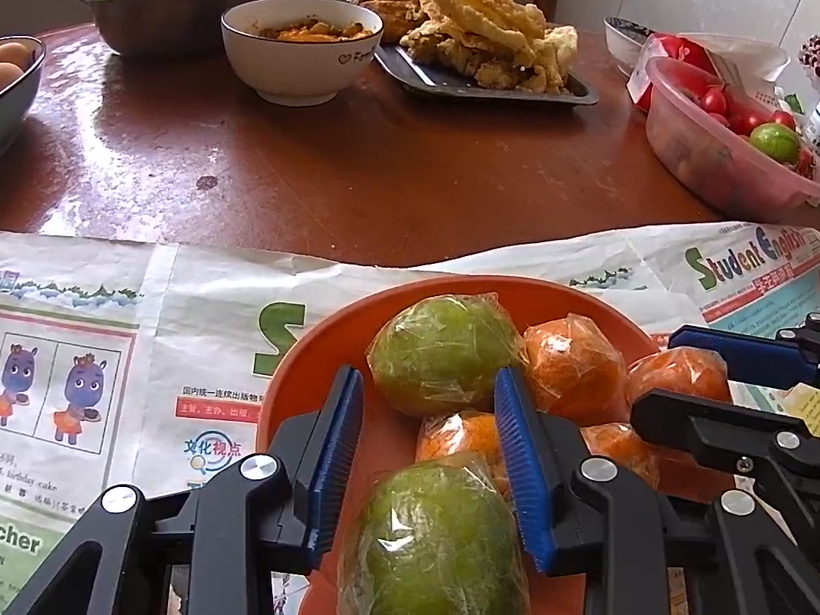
The green fruit at pixel (436, 357) is approximately 5 cm in width.
The z-distance from the camera to the green fruit at pixel (436, 357) is 14 cm.
Of the orange footed bowl at pixel (301, 385) and the white bowl at pixel (292, 73), the one in front from the camera's view is the orange footed bowl.
The distance separating the white bowl at pixel (292, 73) and the steel bowl at pixel (156, 8) is roughly 14 cm.
